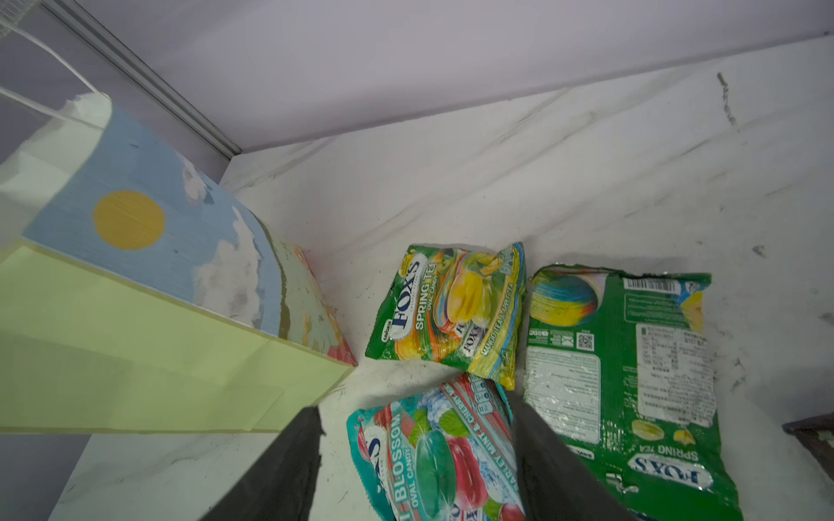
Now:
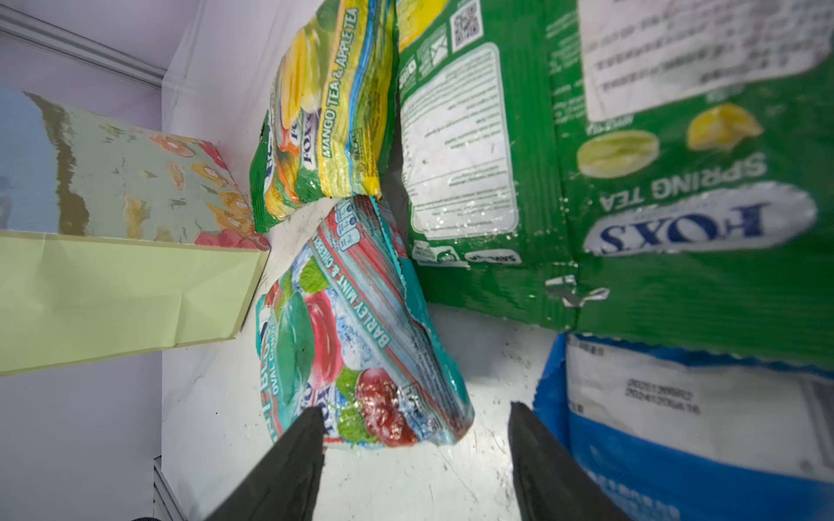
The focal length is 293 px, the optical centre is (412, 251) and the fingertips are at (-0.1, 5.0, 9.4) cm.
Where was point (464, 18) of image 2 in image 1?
[585, 338]
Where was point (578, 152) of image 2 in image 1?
[632, 422]
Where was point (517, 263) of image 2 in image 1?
[591, 458]
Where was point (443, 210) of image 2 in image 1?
[556, 417]
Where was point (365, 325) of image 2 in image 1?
[504, 472]
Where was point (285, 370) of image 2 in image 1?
[427, 489]
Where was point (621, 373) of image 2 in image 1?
out of view
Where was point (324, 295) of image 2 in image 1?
[466, 441]
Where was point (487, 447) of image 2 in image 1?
out of view
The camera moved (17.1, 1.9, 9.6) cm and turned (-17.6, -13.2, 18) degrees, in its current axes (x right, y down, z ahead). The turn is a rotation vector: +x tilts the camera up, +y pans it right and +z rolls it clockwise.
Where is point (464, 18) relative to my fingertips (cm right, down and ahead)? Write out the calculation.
In image 1: (585, 338)
Lens distortion: small
Without the rotation = (585, 338) rotated by (17.6, 13.2, -18) degrees = (696, 175)
Disparity in x = 696 - 464 = 232 px
Pixels from centre = 696 - 412 = 284 px
Depth = (focal length · move right - pixels from centre · move ahead) / disparity = (293 · 17.1 - 284 · 9.6) / 232 = (5010.3 - 2726.4) / 232 = 2283.9 / 232 = 9.8 cm
Right of the camera ≈ 1.8 cm
Down from the camera ≈ -7.4 cm
Offset = (right, down, depth) - fingertips = (1.8, -7.4, 9.8) - (-0.1, 5.0, 9.4) = (1.9, -12.4, 0.4) cm
Between the fingers? no
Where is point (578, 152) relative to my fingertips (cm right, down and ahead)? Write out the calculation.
In image 1: (632, 422)
Lens distortion: small
Without the rotation = (632, 422) rotated by (17.6, 13.2, -18) degrees = (768, 250)
Disparity in x = 768 - 578 = 190 px
Pixels from centre = 768 - 412 = 356 px
Depth = (focal length · move right - pixels from centre · move ahead) / disparity = (293 · 17.1 - 356 · 9.6) / 190 = (5010.3 - 3417.6) / 190 = 1592.7 / 190 = 8.4 cm
Right of the camera = (x - centre x) · depth / focal length = (578 - 412) · 8.4 / 293 = 4.8 cm
Down from the camera = (y - centre y) · depth / focal length = (152 - 251) · 8.4 / 293 = -2.8 cm
Offset = (right, down, depth) - fingertips = (4.8, -2.8, 8.4) - (-0.1, 5.0, 9.4) = (4.9, -7.8, -1.0) cm
Between the fingers? no
